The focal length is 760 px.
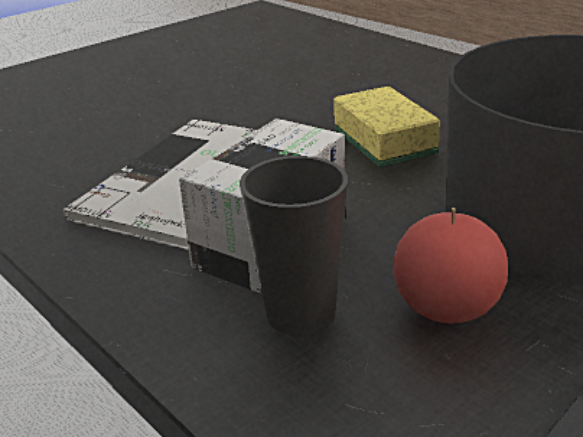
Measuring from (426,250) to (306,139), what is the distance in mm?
150

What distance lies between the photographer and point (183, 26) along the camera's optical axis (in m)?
1.092

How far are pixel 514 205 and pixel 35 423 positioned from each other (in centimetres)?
151.1

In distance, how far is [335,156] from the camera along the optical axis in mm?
571

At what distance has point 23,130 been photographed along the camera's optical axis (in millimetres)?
797

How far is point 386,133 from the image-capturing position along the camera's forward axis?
2.196 ft

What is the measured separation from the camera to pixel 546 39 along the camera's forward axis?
24.67 inches

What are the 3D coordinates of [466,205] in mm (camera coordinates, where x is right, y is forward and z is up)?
(129, 556, 10)

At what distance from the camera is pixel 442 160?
0.691 metres

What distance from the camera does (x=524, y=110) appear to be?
657 mm

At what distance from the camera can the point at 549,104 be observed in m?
0.655

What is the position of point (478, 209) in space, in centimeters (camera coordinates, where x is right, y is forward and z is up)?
(13.4, 54.4, 0.6)

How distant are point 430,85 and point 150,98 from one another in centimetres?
31.5

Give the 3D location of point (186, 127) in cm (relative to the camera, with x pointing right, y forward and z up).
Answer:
(-10.4, 75.8, 9.1)

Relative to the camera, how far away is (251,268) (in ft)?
1.721
